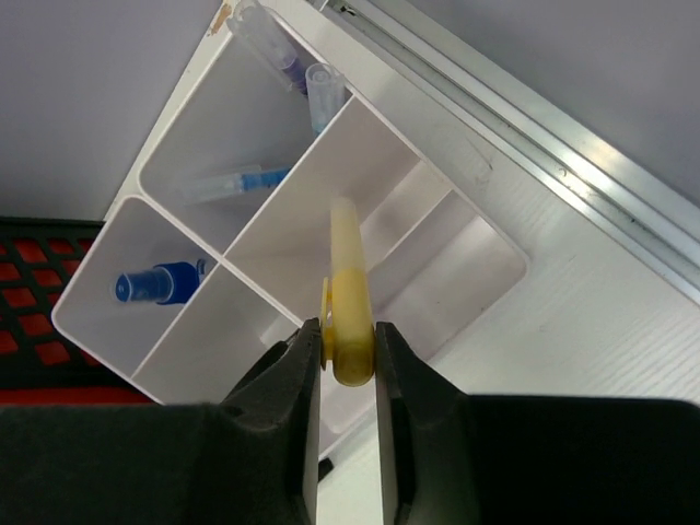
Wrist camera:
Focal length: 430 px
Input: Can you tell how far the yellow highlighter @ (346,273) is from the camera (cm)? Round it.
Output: 16 cm
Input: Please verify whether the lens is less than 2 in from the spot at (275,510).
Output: no
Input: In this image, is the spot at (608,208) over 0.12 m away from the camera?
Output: yes
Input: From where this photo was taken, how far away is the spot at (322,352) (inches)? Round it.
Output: 5 in
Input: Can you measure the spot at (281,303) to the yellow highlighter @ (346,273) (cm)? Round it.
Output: 6 cm
